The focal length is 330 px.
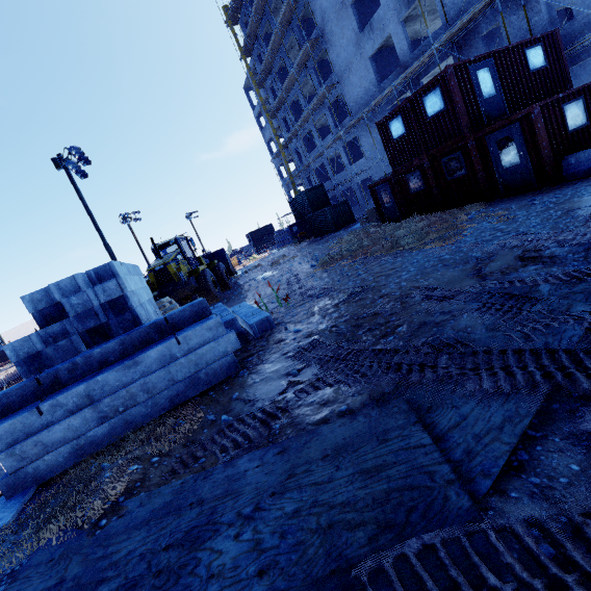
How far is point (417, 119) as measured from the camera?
14218 mm

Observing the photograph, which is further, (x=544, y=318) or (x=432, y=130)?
(x=432, y=130)

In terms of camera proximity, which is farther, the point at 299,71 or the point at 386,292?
the point at 299,71

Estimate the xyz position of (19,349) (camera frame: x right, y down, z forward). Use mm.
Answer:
(-5462, 1056, 6582)

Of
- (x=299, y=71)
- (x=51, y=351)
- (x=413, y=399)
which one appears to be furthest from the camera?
(x=299, y=71)

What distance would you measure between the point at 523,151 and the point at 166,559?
544 inches

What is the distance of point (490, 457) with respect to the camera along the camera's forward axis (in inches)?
100

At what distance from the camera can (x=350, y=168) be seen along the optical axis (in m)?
34.5

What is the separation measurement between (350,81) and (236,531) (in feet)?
110

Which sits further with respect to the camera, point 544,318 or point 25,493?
point 25,493

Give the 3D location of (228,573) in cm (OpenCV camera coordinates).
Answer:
(-49, 202, 245)

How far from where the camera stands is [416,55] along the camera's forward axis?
21.9 m

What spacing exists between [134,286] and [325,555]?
753 cm

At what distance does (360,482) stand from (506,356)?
2074 millimetres

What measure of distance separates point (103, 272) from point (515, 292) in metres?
7.77

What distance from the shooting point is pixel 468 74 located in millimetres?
12266

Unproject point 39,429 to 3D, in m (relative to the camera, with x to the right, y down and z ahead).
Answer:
(-4.12, 2.14, 5.37)

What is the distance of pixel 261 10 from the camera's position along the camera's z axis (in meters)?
35.0

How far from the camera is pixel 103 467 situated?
181 inches

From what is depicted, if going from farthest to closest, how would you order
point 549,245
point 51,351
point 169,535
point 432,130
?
point 432,130, point 51,351, point 549,245, point 169,535

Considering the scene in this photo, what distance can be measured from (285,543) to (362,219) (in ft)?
79.5

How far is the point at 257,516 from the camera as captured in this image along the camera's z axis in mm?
2844

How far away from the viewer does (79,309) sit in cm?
683
